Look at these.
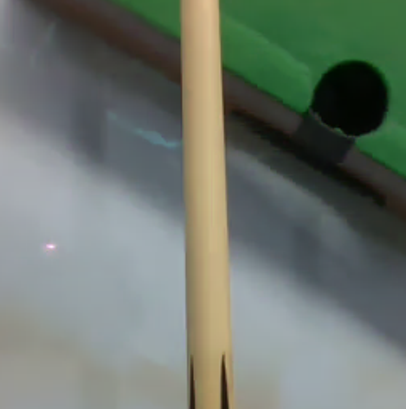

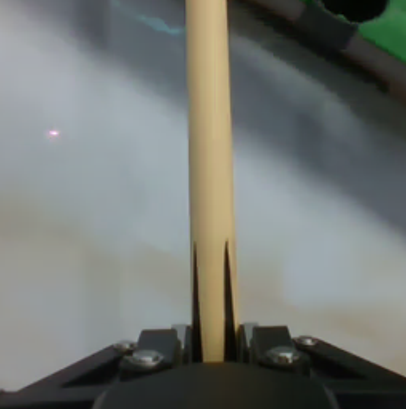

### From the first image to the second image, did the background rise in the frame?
yes

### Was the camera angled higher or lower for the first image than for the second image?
higher

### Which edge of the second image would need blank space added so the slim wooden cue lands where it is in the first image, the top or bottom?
top

